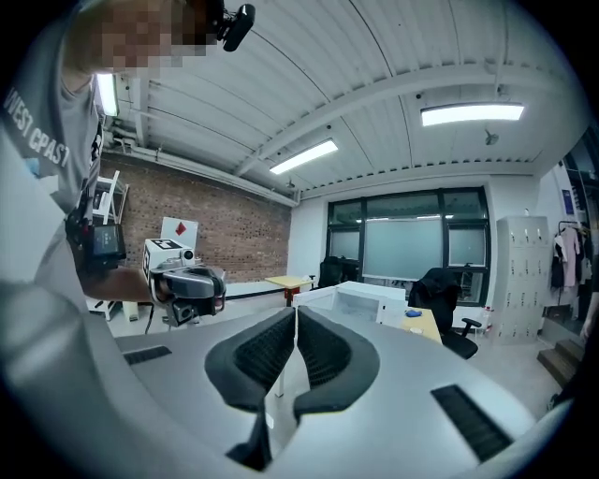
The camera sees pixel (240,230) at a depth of 3.14 m.
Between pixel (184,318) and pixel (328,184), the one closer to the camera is pixel (184,318).
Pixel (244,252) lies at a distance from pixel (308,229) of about 1.78 m.
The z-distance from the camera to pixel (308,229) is 3.89 m.
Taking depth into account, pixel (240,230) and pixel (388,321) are 3.16 m apart.
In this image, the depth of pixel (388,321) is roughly 0.66 m.
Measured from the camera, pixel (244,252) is 3.23 m away.
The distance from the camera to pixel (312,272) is 3.64 m.
